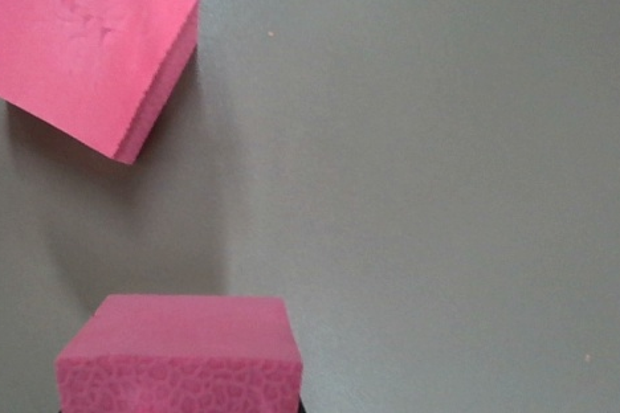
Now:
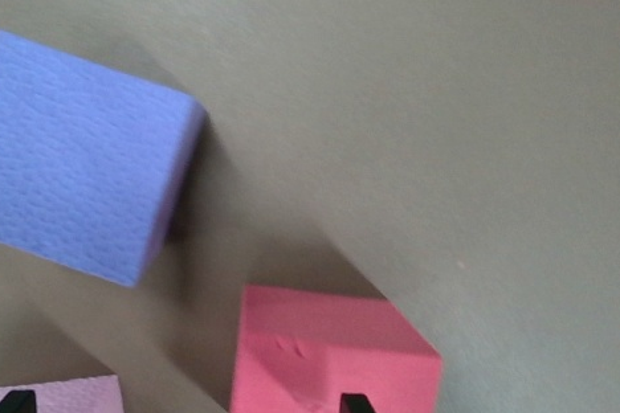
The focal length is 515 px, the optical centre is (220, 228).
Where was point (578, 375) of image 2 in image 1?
[337, 187]
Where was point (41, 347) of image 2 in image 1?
out of view
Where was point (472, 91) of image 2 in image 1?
out of view
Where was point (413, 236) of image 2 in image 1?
out of view
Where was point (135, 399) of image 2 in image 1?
out of view
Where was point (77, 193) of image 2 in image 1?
out of view
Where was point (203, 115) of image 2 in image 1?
out of view
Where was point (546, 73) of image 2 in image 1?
out of view
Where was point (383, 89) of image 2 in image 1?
out of view
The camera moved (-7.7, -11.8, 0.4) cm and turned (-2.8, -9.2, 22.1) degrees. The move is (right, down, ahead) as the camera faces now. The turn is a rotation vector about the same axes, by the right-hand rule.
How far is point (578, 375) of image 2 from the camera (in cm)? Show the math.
In image 1: (337, 187)
Lens distortion: small
Corrected for the turn = (337, 187) rotated by (2.8, 9.2, -22.1) degrees = (396, 100)
Parallax in y = 100 - 375 = -275 px
Pixels from centre = 100 - 228 = -128 px
Depth = (focal length * move down - pixels from centre * move ahead) / parallax = (515 * (-11.8) - (-128) * 0.4) / (-275) = (-6077 - (-51.2)) / (-275) = -6025.8 / (-275) = 21.9 cm
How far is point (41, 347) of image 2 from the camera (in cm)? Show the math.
In image 1: out of view, so can't triangulate
Depth ≈ 22.5 cm
